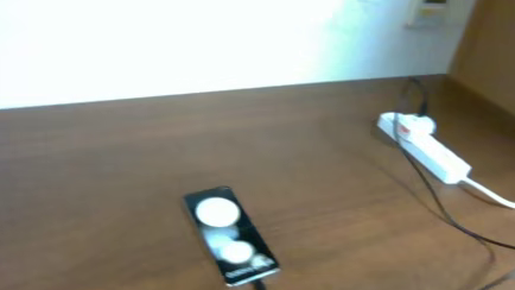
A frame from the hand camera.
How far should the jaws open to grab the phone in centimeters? approximately 6.9 centimeters
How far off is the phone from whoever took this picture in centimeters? approximately 48.3 centimeters
